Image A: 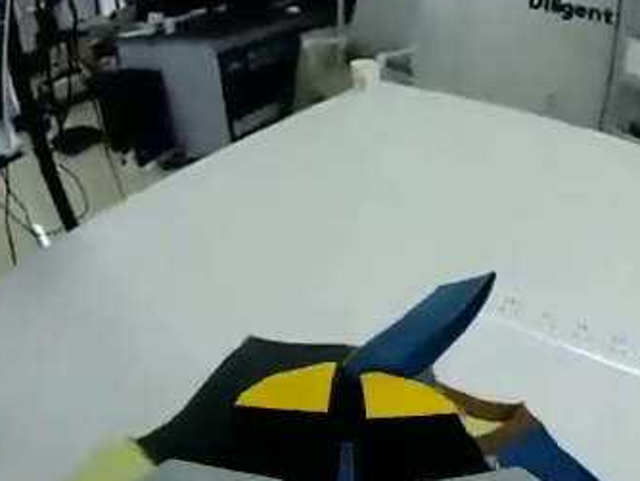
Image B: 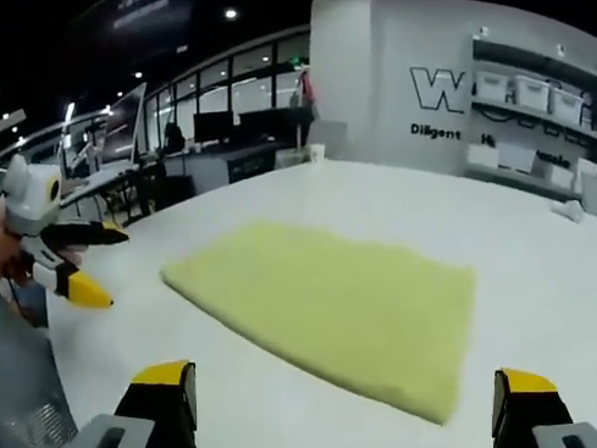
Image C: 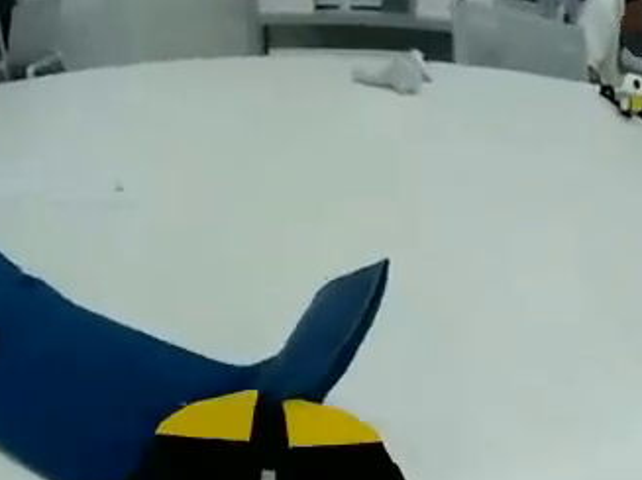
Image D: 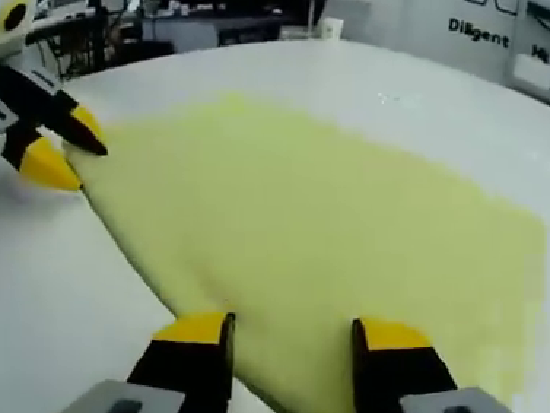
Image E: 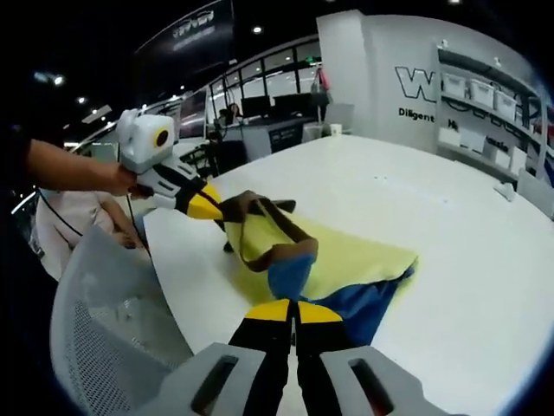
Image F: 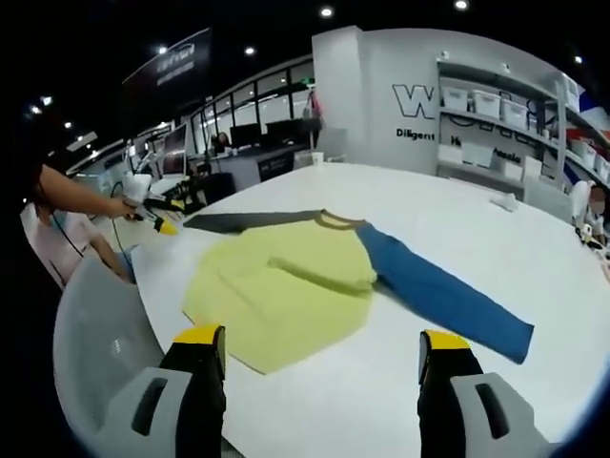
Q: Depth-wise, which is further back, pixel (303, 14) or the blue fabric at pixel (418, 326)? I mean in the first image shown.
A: The farther one is pixel (303, 14).
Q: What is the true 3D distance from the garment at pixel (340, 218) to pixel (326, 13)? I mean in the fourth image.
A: The distance is about 2501 millimetres.
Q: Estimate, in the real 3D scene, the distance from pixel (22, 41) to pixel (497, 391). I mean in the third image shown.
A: Roughly 2646 millimetres.
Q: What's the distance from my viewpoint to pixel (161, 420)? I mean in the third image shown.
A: Approximately 224 millimetres.
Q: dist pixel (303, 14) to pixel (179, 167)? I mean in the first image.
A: approx 1228 millimetres
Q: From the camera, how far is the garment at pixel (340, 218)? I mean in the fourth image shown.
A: 183 millimetres, roughly.
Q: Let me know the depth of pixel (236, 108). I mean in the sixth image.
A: I'd say 4040 millimetres.
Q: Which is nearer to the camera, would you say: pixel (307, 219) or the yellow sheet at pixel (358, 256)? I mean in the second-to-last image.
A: The yellow sheet at pixel (358, 256), I think.
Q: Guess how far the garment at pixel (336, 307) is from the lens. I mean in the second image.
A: Around 251 millimetres.
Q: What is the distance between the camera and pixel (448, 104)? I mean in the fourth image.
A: Roughly 435 millimetres.
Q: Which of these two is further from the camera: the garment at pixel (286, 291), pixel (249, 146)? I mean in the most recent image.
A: Pixel (249, 146) is farther.
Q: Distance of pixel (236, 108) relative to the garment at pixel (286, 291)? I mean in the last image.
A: I'd say 5400 millimetres.
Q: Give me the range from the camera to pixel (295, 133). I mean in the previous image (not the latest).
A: 2346 millimetres.
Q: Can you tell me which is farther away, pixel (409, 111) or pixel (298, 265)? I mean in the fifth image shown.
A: Looks like pixel (409, 111).
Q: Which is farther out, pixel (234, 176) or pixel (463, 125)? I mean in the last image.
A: Pixel (234, 176) sits farther back.
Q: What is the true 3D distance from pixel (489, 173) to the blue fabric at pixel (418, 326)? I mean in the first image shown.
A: Somewhere around 533 millimetres.
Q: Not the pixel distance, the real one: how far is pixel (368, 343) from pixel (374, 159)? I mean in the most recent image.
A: I get 2767 millimetres.
